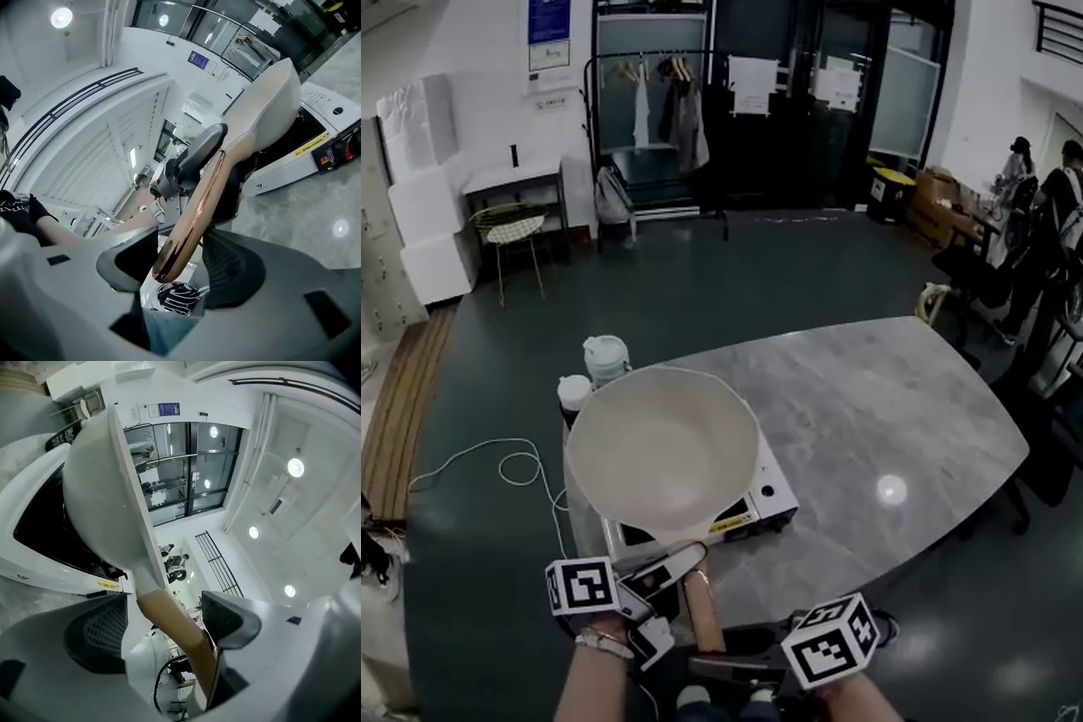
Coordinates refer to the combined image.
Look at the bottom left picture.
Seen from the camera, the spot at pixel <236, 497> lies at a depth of 399.8 centimeters.
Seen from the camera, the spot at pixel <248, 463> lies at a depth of 277.7 centimeters.
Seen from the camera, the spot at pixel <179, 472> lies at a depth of 275.5 centimeters.
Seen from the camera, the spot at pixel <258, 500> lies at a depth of 347.3 centimeters.
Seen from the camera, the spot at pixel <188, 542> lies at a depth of 532.9 centimeters.
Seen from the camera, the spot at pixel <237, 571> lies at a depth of 473.6 centimeters.
